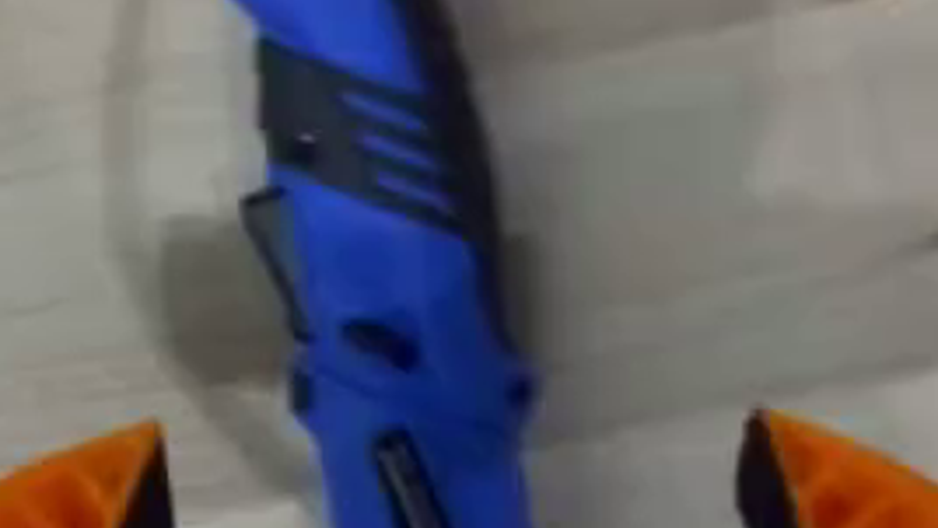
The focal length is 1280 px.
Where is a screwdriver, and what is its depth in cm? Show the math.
Position in the image: (404, 424)
Edges: (293, 395), (520, 352)
Size in the image = sqrt((520 - 293)^2 + (395 - 352)^2) = 231 px
Actual size: about 5.1 cm
Distance = focal length * actual size / size in the image = 1280 * 5.1 / 231 = 28.3 cm
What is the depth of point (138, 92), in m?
0.297
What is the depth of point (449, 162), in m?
0.270
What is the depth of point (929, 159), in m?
0.306
